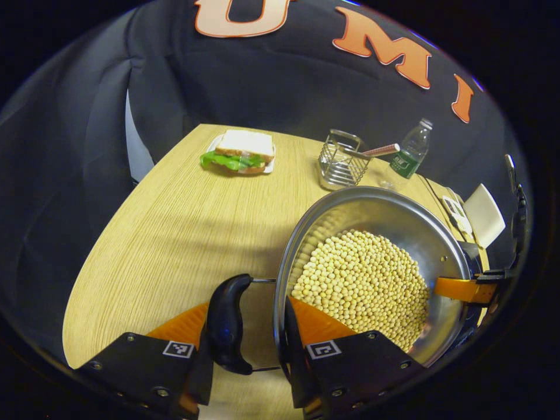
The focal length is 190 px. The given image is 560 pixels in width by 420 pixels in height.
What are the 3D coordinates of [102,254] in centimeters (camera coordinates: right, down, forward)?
(-20.5, 6.0, 13.8)

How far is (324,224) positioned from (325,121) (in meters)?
0.442

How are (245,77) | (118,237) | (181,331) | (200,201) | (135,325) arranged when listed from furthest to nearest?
1. (245,77)
2. (200,201)
3. (118,237)
4. (135,325)
5. (181,331)

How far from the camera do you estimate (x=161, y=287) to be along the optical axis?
0.479 ft

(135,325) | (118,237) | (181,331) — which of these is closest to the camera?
(181,331)

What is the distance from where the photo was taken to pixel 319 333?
0.077m

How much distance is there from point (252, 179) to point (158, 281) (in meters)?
0.214

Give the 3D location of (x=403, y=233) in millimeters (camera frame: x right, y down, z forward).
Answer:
(166, 32, 206)

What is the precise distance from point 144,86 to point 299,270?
1.993ft

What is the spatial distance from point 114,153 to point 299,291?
22.48 inches

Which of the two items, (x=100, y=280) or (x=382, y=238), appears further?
(x=382, y=238)

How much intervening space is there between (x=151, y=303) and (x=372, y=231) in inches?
10.57

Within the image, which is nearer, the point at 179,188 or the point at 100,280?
the point at 100,280

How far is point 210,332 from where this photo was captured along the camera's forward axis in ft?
0.248

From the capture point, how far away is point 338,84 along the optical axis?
385 millimetres

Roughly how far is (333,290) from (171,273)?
165 millimetres

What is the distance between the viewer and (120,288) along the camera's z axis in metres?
0.125

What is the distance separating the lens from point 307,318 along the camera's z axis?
0.309ft

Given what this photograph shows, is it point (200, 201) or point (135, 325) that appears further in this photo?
point (200, 201)

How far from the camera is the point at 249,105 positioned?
0.453 metres

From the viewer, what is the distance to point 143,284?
14.0 centimetres

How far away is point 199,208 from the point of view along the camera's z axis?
22.6 cm

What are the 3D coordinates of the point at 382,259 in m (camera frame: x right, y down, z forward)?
(0.127, 0.066, 0.195)
